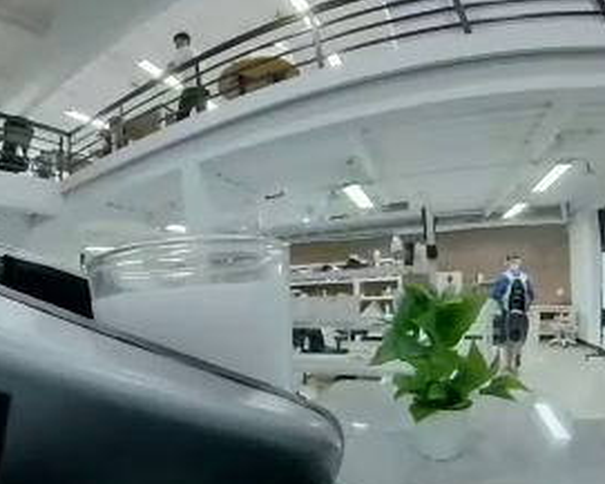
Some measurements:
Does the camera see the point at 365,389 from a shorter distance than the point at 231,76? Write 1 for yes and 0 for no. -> 1
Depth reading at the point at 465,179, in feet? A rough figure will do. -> 16
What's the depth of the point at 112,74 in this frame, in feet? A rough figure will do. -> 19
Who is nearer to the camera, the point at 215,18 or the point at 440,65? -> point at 440,65
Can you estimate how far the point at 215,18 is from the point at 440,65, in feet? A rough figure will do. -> 14
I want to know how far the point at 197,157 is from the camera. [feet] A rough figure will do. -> 11
